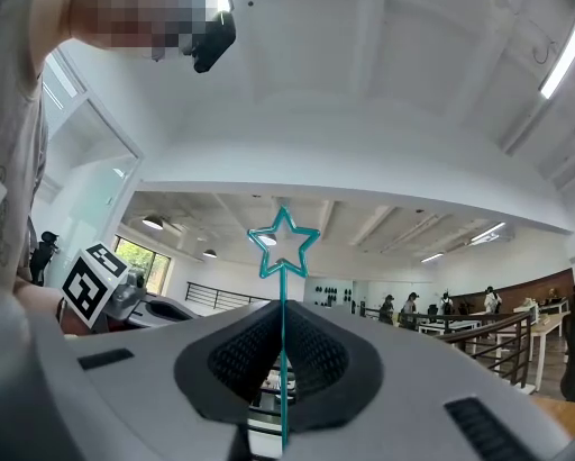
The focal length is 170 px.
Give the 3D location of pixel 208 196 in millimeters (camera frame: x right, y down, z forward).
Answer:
(-2219, -946, 4433)

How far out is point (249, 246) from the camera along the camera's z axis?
7091 mm

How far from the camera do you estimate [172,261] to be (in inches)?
248.65

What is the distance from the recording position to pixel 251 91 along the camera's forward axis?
6.397ft

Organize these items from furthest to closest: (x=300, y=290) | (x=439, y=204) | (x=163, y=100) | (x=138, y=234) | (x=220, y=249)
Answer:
1. (x=220, y=249)
2. (x=300, y=290)
3. (x=138, y=234)
4. (x=163, y=100)
5. (x=439, y=204)

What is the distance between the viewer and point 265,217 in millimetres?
5381

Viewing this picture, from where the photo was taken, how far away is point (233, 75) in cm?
172.8

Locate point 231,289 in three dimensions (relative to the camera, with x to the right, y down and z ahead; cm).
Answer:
(-231.9, 248.6, 676.1)

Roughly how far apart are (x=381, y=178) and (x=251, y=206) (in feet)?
13.01

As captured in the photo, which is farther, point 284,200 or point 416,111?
point 284,200

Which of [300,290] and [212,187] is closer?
[212,187]

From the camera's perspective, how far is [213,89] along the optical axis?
1.89 meters

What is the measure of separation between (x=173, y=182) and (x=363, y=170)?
1.92 metres

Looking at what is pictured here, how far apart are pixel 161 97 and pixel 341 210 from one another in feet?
14.94

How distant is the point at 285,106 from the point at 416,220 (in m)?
4.52

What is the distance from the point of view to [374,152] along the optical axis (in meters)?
1.48

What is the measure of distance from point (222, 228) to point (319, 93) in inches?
227.14

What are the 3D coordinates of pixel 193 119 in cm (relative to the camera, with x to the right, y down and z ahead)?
(-136.0, -158.5, 198.4)

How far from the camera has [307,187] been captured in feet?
4.63

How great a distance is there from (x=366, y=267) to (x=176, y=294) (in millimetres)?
8017

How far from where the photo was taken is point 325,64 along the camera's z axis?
1539 millimetres

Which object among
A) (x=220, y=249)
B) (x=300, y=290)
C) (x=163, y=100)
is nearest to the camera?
(x=163, y=100)

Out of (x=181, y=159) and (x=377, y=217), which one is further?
(x=377, y=217)
